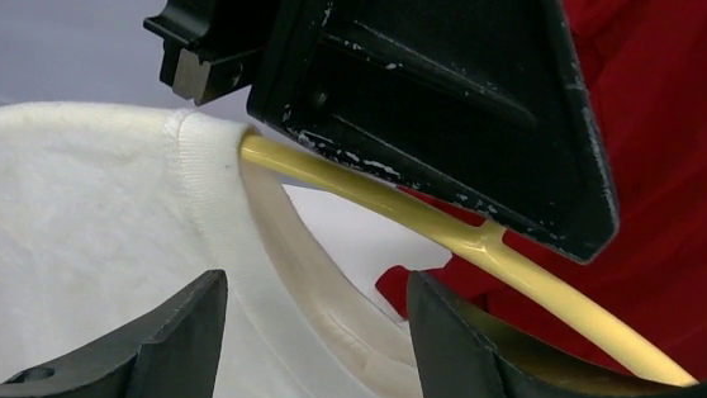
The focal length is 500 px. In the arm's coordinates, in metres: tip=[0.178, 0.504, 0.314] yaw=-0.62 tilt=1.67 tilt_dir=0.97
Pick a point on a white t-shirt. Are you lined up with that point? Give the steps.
White t-shirt: at (65, 218)
Where the gripper would land, going straight down: (315, 283)
Offset right in the image ≈ -0.088 m
Offset up in the image ≈ 0.038 m
Image right, in the arm's axes = (cos(yaw), sin(yaw)) = (cos(-0.62), sin(-0.62)) = (0.814, -0.581)
Image up, in the arm's axes = (-sin(yaw), cos(yaw)) = (0.581, 0.814)
Move = offset right · image right + offset up · image up = -0.088 · (0.814, -0.581) + 0.038 · (0.581, 0.814) = (-0.050, 0.082) m
New position = tip + move = (0.178, 0.504) + (-0.050, 0.082) = (0.128, 0.586) m
Distance to move = √((-0.050)² + 0.082²) = 0.096 m
Lined up (within 0.02 m)? 0.096 ≥ 0.02, so no
